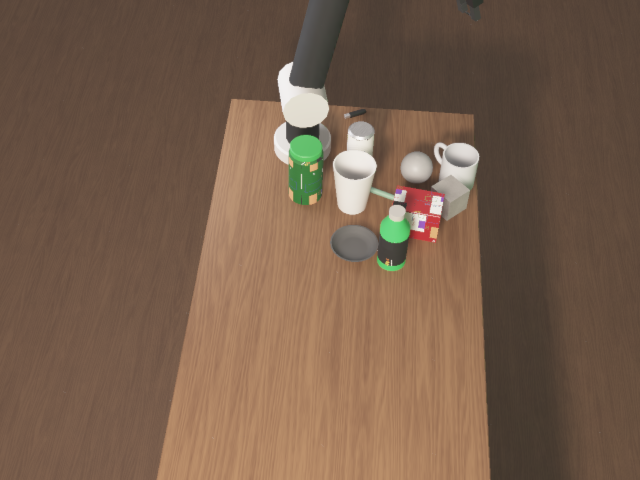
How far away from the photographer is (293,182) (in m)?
1.89

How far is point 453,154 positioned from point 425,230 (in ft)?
0.68

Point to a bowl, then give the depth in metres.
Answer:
(354, 243), 1.870 metres

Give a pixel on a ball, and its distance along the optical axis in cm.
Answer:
(416, 167), 193.3 cm

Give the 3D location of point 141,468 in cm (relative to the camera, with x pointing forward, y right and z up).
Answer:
(233.7, -44.0, -56.4)

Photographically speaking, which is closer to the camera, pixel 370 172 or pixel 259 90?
pixel 370 172

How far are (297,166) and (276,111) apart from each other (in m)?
0.31

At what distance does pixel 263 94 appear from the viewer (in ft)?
10.60

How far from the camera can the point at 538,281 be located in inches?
107.79

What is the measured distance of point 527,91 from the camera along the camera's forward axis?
326.8cm

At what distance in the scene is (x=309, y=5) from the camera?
1755mm

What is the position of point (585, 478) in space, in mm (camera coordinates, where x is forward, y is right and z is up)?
(2346, 657, -591)

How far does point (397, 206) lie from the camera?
1.75 metres

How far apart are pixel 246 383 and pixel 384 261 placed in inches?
14.30

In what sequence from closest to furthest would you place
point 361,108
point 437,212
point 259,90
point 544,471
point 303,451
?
1. point 303,451
2. point 437,212
3. point 361,108
4. point 544,471
5. point 259,90

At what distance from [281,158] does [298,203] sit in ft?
0.43

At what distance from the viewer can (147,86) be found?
3.24m

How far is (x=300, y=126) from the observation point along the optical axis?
1.92 m

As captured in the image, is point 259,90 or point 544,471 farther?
point 259,90
